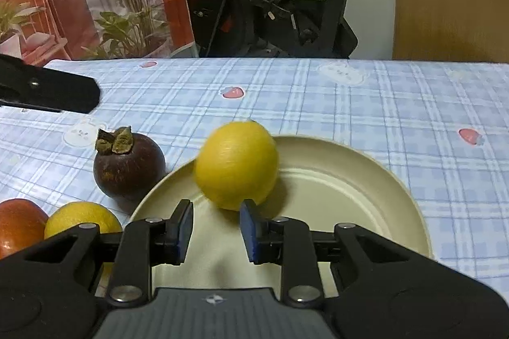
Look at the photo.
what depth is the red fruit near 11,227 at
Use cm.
18.2 centimetres.
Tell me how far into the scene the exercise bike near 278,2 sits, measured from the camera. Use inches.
29.6 inches.
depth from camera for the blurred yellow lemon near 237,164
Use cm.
18.7 centimetres.
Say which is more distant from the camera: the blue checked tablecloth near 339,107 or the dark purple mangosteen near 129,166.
The blue checked tablecloth.
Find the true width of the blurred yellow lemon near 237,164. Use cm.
5.7 centimetres.
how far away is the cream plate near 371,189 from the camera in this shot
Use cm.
19.0 centimetres.
